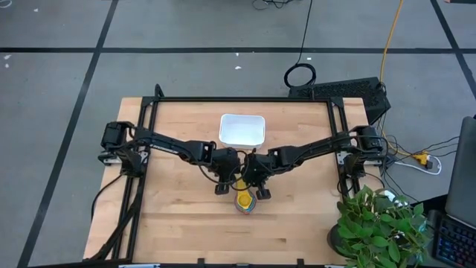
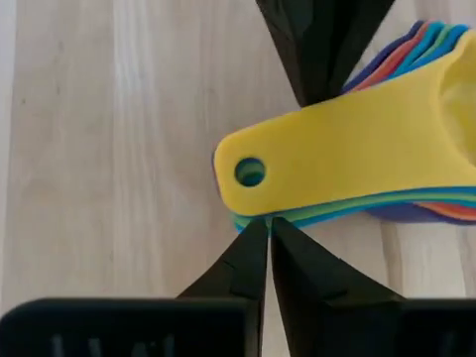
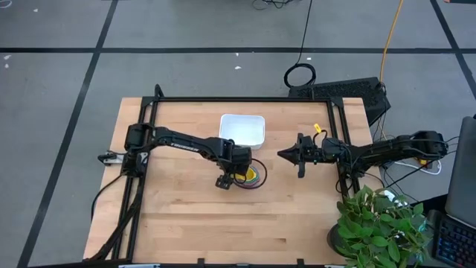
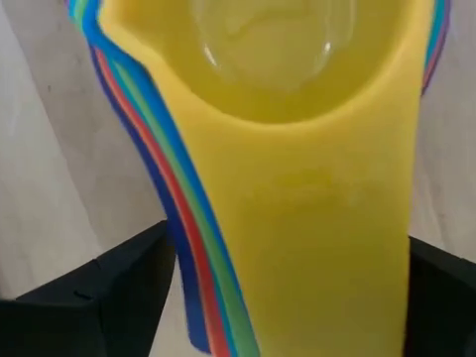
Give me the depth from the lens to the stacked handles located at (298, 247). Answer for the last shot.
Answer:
The depth at the stacked handles located at (298, 247) is 7.0 cm.
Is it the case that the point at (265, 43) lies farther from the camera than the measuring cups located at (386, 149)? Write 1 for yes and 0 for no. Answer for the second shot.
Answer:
1
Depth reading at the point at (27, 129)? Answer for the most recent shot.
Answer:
In camera coordinates, the point at (27, 129) has a depth of 13.2 cm.
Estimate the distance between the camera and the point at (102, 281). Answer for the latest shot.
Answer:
The depth at the point at (102, 281) is 6.4 cm.
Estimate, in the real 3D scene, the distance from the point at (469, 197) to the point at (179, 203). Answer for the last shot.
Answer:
The distance separating the point at (469, 197) and the point at (179, 203) is roughly 12.2 cm.
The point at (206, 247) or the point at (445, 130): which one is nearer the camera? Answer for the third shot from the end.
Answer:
Comparing the point at (206, 247) and the point at (445, 130), the smaller distance from the camera belongs to the point at (445, 130).
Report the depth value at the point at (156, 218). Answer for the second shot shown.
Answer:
The range from the camera to the point at (156, 218) is 15.5 cm.
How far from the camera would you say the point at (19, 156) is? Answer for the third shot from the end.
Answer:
From the lens, the point at (19, 156) is about 15.1 cm away.
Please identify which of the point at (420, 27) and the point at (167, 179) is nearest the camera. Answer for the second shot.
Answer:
Of the point at (420, 27) and the point at (167, 179), the one in front from the camera's view is the point at (420, 27).
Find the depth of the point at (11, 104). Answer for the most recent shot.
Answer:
The estimated depth of the point at (11, 104) from the camera is 13.1 cm.
